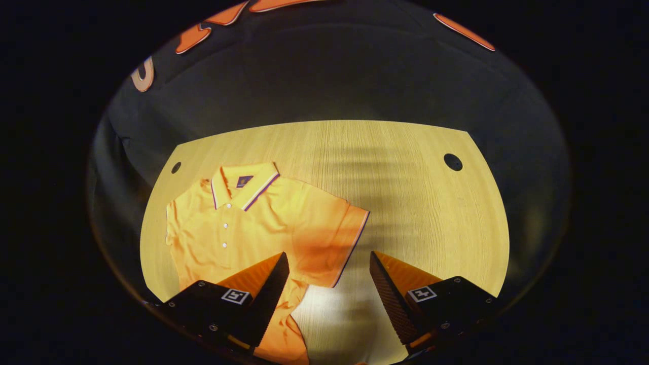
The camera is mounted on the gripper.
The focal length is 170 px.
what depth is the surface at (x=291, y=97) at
The range from the camera to the surface at (x=291, y=97) is 31.5 centimeters.

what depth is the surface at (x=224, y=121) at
The range from the camera to the surface at (x=224, y=121) is 38.4 centimeters.

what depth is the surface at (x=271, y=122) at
The range from the camera to the surface at (x=271, y=122) is 40.3 centimeters.

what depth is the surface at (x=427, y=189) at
The range from the camera to the surface at (x=427, y=189) is 25.5 centimeters.

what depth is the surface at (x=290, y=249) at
The range from the camera to the surface at (x=290, y=249) is 22.9 centimeters.

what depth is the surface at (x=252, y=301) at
The range from the camera to the surface at (x=252, y=301) is 6.2 centimeters.

